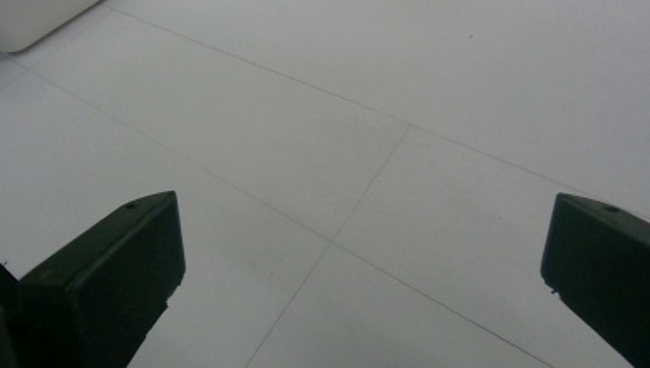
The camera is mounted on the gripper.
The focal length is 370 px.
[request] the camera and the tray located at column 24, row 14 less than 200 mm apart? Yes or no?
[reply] no
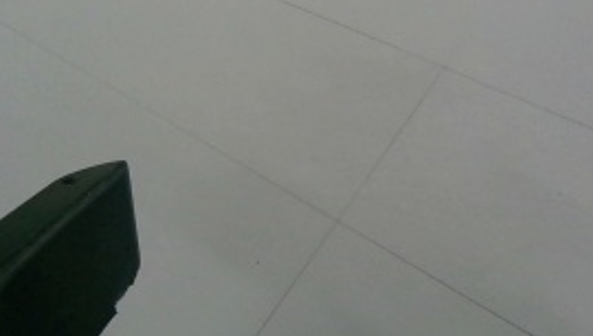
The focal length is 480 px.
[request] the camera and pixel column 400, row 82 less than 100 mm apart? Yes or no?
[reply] no
